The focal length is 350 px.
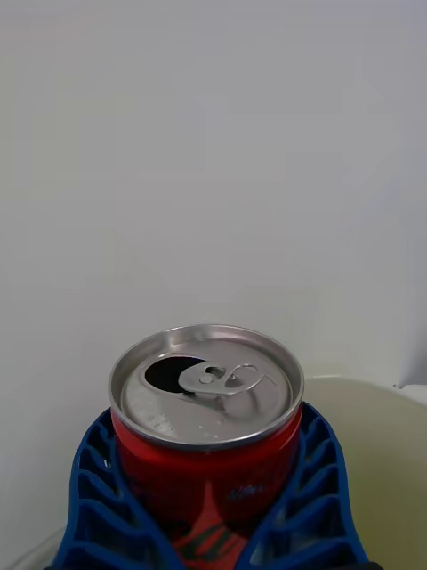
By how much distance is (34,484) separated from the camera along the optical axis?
0.203 metres

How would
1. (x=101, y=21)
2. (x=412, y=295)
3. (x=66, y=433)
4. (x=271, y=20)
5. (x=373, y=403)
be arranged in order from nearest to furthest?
(x=101, y=21)
(x=66, y=433)
(x=271, y=20)
(x=373, y=403)
(x=412, y=295)

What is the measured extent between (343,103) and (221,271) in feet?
0.599

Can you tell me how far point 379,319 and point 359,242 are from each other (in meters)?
0.152

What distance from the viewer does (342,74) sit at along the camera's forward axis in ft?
0.934

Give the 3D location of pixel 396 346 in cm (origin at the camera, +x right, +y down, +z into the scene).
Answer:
(29.7, 9.5, 56.0)

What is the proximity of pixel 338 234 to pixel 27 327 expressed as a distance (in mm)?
284

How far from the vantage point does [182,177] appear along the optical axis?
0.215m

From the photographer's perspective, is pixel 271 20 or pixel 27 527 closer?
pixel 27 527

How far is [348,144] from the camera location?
314 mm

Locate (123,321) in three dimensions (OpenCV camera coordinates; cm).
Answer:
(-5.4, 2.1, 21.2)

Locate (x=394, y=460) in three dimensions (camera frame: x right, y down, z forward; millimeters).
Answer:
(182, 174, 346)

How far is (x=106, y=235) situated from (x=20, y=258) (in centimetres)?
4.4

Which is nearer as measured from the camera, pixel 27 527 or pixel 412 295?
pixel 27 527

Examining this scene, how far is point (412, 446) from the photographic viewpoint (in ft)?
1.105

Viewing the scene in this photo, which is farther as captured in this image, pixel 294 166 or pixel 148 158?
pixel 294 166

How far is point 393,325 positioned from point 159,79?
0.478 m

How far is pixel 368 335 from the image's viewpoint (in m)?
0.469

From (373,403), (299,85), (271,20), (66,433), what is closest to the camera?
(66,433)

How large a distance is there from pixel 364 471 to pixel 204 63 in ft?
1.305

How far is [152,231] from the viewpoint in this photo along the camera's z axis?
0.210 meters

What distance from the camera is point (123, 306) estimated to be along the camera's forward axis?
0.688 ft

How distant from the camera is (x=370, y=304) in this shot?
0.441 metres
